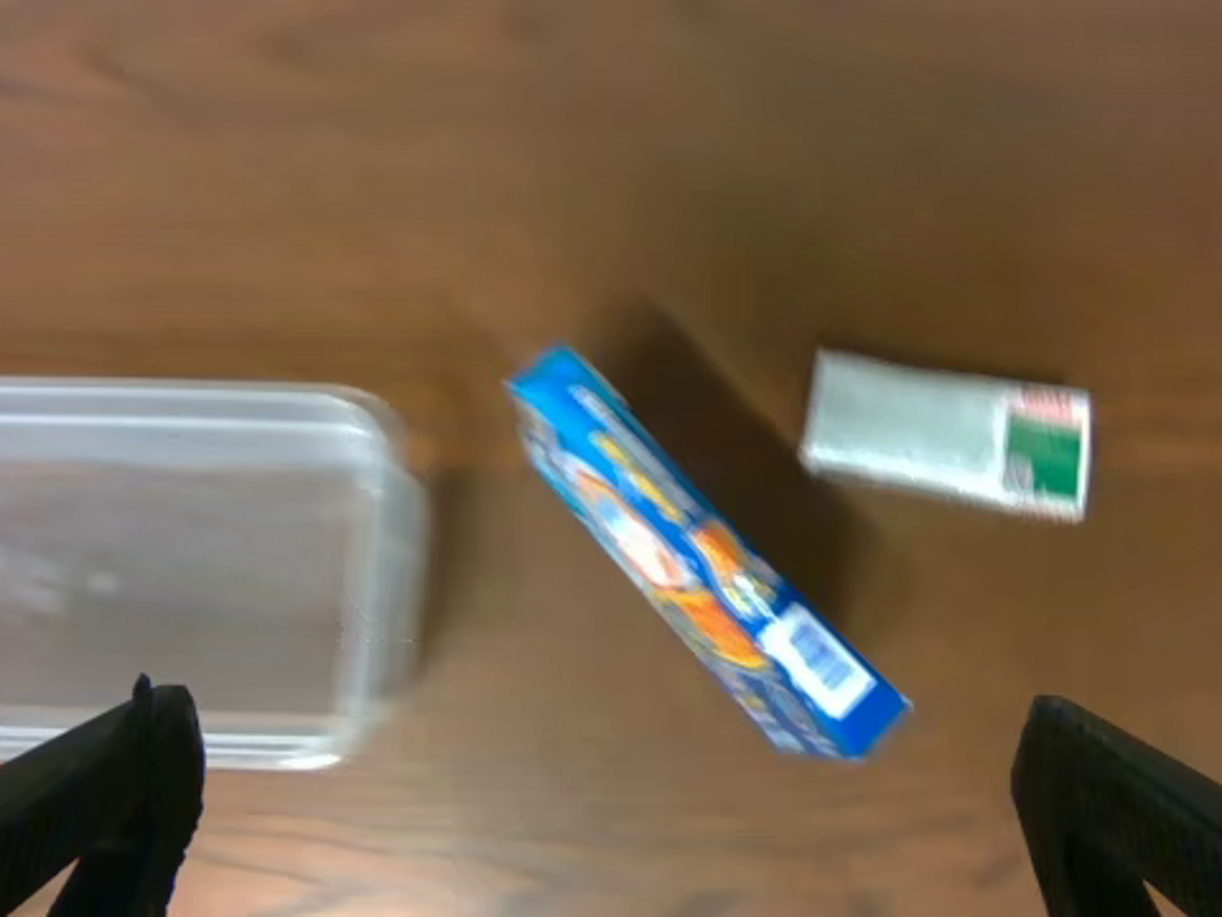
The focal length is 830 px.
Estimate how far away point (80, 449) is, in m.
0.40
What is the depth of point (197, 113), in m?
0.45
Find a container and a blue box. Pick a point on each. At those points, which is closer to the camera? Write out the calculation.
Container: pixel (72, 533), depth ≈ 39.2 cm
Blue box: pixel (813, 696), depth ≈ 26.0 cm
Comparison: 26.0 < 39.2
Answer: blue box
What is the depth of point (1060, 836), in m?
0.09
